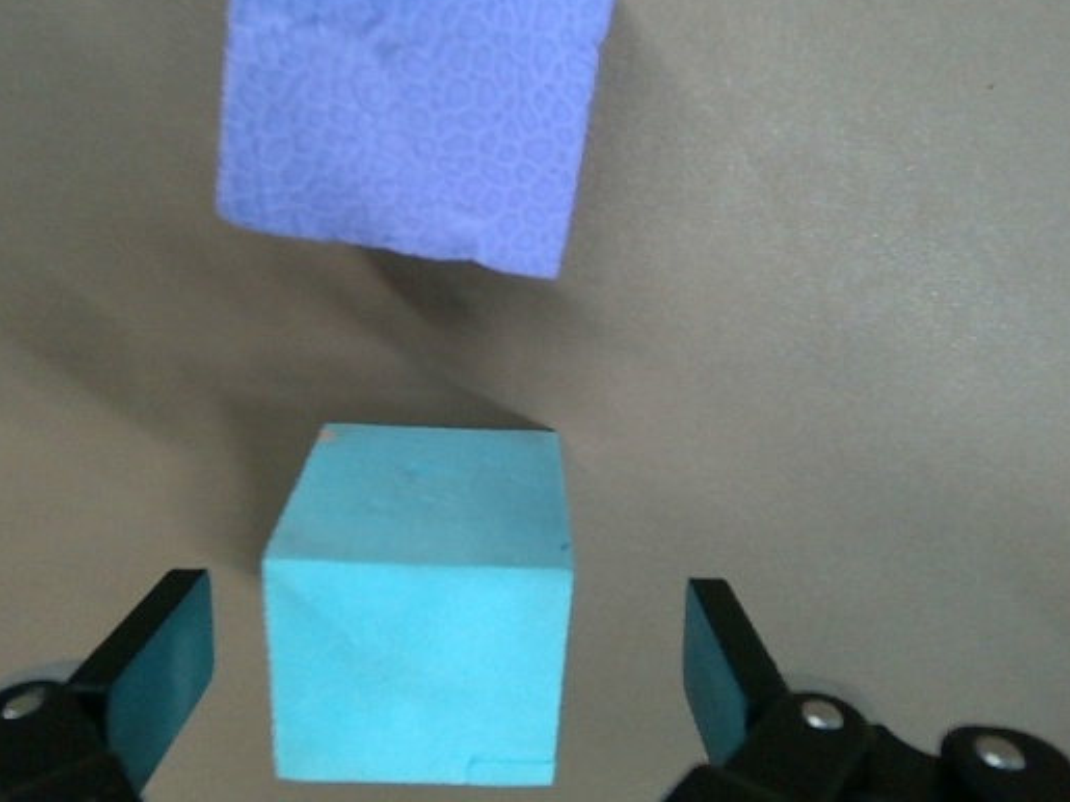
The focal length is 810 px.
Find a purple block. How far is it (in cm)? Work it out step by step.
Position in the image: (418, 28)
Opposite edges: (229, 24), (592, 84)
Span in pixels = √((592 − 229)² + (84 − 24)²) = 368 px
Physical span ≈ 5.5 cm
Distance = focal length × physical span ÷ span in pixels = 810 × 5.5 ÷ 368 = 12.1 cm
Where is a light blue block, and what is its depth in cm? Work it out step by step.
Position in the image: (418, 557)
Opposite edges: (267, 600), (568, 609)
Span in pixels = √((568 − 267)² + (609 − 600)²) = 301 px
Physical span ≈ 5.9 cm
Distance = focal length × physical span ÷ span in pixels = 810 × 5.9 ÷ 301 = 15.9 cm
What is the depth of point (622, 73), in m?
0.179
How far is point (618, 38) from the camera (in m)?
0.177
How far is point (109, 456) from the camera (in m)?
0.212
